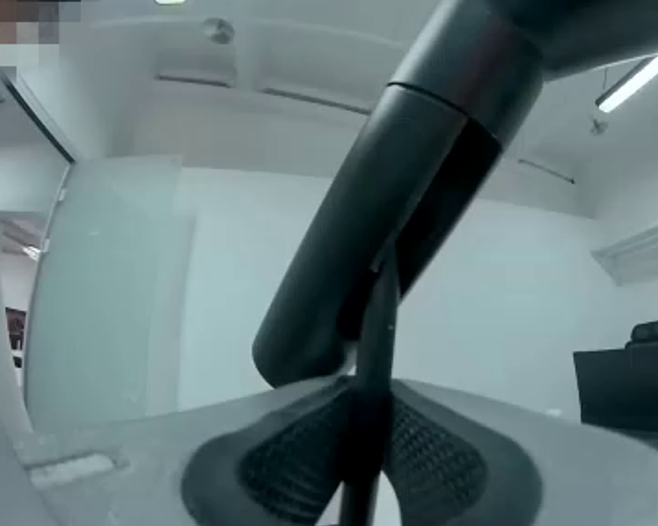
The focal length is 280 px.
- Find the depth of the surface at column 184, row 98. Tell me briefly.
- Roughly 2.37 m from the viewpoint.
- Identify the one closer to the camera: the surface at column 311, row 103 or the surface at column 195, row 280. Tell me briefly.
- Closer: the surface at column 195, row 280
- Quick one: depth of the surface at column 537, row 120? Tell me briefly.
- Around 2.33 m.
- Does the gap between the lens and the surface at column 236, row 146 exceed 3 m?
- nope
